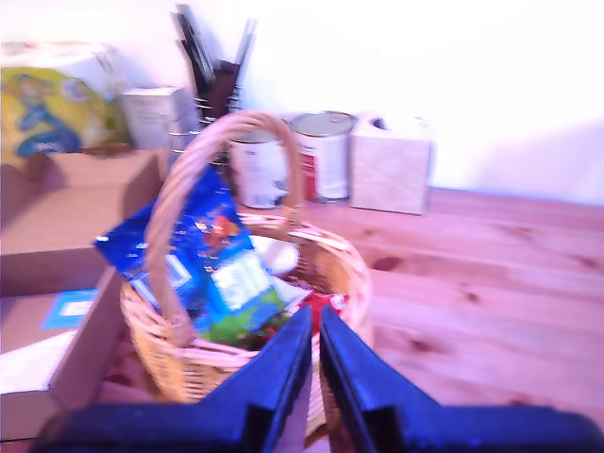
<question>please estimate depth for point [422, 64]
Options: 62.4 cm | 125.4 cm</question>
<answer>62.4 cm</answer>
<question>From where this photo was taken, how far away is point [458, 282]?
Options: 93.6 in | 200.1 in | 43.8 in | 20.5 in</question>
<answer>20.5 in</answer>
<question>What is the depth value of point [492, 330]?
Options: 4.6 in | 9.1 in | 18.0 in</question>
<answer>18.0 in</answer>
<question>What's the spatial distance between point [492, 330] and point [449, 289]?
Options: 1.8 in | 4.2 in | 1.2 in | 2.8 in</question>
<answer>2.8 in</answer>
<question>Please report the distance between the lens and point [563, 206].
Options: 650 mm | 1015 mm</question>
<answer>650 mm</answer>
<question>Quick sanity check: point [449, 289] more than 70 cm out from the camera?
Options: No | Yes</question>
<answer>No</answer>
